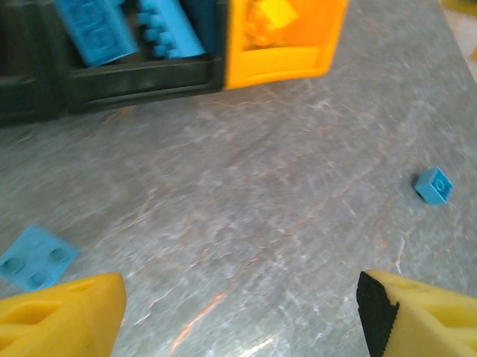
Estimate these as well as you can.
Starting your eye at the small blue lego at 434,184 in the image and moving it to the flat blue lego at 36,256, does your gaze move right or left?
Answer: left
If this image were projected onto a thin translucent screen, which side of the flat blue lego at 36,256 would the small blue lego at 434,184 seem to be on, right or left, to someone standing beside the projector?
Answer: right
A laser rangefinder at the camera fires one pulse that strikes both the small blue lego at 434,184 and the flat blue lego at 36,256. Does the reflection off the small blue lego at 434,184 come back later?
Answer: yes
